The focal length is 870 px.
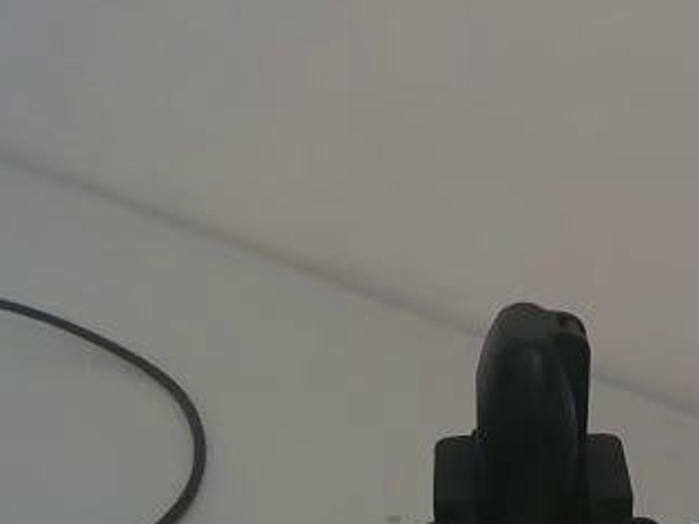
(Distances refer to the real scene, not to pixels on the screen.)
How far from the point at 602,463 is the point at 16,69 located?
53.8 centimetres

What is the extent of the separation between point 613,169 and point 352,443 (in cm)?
18.6

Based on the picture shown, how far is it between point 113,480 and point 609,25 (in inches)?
11.51

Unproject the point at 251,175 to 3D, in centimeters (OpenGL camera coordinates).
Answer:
(-5.7, 5.1, -53.7)

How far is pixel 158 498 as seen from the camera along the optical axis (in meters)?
0.342

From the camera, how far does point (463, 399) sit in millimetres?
417

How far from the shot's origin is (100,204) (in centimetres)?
54.3

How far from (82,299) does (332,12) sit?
0.641ft

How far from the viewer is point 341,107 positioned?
1.603 feet

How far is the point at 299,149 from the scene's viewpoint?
51.3cm

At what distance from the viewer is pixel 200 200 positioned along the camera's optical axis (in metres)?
0.564

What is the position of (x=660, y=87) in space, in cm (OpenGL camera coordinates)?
(14.6, 8.3, -39.6)

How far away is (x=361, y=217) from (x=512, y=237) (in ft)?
0.302

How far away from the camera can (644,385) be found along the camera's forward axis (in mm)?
457

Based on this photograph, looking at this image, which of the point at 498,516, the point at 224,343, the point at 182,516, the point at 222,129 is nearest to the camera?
the point at 498,516

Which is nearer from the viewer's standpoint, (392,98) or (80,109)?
(392,98)

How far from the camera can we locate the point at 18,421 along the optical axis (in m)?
0.375

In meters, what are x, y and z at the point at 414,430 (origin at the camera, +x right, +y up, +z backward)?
(0.030, -0.076, -0.392)

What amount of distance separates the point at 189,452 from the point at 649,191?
9.70 inches

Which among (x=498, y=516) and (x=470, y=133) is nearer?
(x=498, y=516)

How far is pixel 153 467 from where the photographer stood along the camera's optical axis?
1.171ft

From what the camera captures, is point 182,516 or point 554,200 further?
point 554,200

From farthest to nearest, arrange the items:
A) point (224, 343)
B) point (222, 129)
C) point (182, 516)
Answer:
point (222, 129)
point (224, 343)
point (182, 516)
